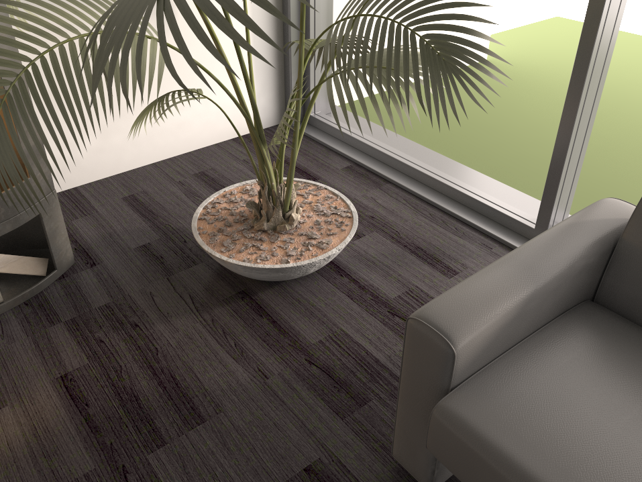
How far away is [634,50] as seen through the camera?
4580mm

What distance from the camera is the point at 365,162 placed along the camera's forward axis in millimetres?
2967

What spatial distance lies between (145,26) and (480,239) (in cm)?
171

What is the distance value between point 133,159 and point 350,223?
50.9 inches

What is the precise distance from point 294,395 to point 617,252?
0.97 meters

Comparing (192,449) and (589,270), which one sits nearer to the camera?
(589,270)

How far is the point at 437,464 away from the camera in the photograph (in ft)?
4.69

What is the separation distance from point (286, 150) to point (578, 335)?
6.53ft

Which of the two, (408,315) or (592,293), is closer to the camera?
(592,293)

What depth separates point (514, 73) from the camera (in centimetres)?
412

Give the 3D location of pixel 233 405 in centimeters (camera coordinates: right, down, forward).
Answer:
(-25, 48, 175)

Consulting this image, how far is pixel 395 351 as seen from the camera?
193 cm

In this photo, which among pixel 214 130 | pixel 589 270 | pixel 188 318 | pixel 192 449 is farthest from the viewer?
pixel 214 130

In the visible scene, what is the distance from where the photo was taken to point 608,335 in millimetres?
1433

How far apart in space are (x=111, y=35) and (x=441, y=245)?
1596 mm

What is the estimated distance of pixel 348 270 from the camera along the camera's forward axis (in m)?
2.28

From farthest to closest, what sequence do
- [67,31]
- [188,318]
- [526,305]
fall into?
1. [67,31]
2. [188,318]
3. [526,305]

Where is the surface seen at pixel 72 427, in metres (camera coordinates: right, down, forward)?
(-0.70, 0.52, 1.69)

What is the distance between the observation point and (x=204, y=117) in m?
3.06

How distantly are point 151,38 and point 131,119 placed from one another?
1254 millimetres

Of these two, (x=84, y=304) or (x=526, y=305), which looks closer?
(x=526, y=305)

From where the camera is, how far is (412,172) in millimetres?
2817

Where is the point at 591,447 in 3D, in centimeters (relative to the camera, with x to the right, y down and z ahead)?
(51, 39, 115)
